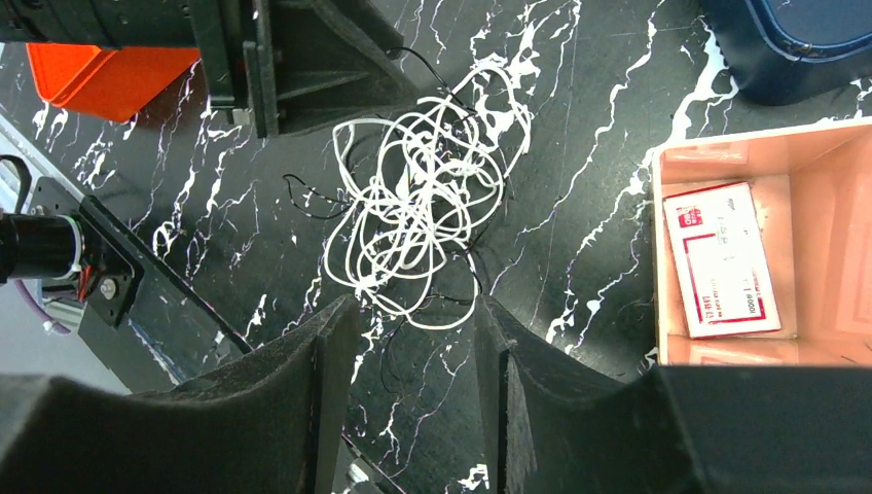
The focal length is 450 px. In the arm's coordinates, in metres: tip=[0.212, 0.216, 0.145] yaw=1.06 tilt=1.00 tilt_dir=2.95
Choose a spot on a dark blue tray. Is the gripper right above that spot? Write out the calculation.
Dark blue tray: at (794, 43)
Going straight down, the gripper lands at: (518, 291)
Error right in the picture: about 0.123 m
Error up in the picture: about 0.097 m
Picture right, in the arm's axes = (cos(yaw), sin(yaw)) = (cos(1.06), sin(1.06)) = (0.489, 0.872)
Picture up, in the arm's axes = (-sin(yaw), cos(yaw)) = (-0.872, 0.489)
Move = error right * picture right + error up * picture up = 0.123 * (0.489, 0.872) + 0.097 * (-0.872, 0.489) = (-0.024, 0.155) m
Target = tip + move = (0.212, 0.216) + (-0.024, 0.155) = (0.188, 0.371) m
Distance to move = sqrt((-0.024)^2 + 0.155^2) = 0.157 m
Lined up (within 0.02 m)? 0.157 >= 0.02, so no
